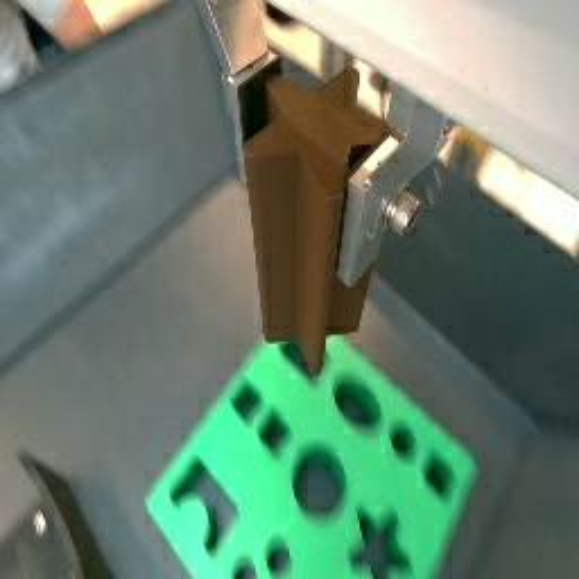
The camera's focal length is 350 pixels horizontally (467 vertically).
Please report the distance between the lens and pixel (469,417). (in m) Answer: around 0.413 m
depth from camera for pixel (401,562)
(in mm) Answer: around 321 mm
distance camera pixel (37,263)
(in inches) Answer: around 17.9 in
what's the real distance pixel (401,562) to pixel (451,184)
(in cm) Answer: around 27.0 cm
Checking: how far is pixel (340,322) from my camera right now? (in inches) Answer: around 7.0 in
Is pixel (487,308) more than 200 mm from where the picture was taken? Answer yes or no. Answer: yes
